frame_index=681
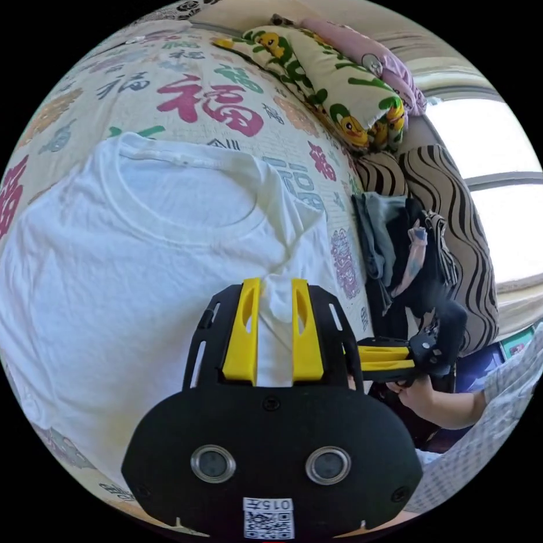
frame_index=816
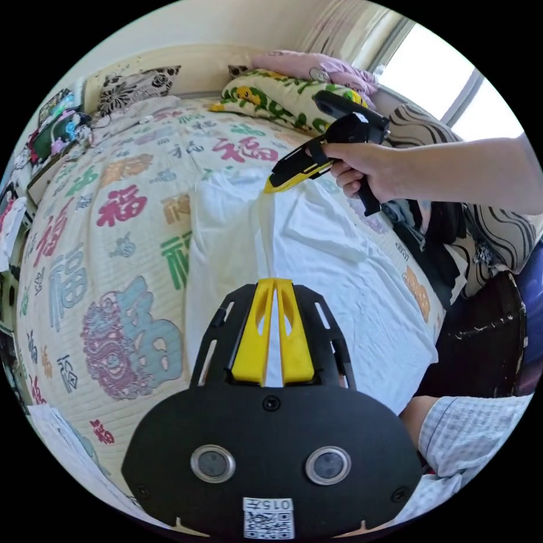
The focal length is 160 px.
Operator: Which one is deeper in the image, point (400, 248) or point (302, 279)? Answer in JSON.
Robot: {"result": "point (400, 248)"}
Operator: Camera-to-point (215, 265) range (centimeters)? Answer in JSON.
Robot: {"result_cm": 22.1}
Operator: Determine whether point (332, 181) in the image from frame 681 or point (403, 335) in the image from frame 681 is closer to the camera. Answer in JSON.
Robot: {"result": "point (332, 181) in the image from frame 681"}
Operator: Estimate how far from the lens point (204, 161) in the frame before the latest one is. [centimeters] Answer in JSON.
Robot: {"result_cm": 15.0}
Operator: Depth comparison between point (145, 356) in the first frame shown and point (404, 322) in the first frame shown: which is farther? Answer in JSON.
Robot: {"result": "point (404, 322) in the first frame shown"}
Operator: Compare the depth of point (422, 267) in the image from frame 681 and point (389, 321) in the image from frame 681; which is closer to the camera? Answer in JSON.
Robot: {"result": "point (422, 267) in the image from frame 681"}
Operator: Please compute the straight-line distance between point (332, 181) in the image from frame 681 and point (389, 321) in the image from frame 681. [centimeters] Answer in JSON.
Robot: {"result_cm": 45.2}
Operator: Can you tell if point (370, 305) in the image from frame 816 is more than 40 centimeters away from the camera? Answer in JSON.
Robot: {"result": false}
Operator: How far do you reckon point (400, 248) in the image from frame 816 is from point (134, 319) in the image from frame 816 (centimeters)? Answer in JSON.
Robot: {"result_cm": 59.9}
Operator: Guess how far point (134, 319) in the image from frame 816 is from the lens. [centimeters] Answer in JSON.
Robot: {"result_cm": 16.2}
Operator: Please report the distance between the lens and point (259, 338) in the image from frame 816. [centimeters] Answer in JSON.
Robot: {"result_cm": 7.5}
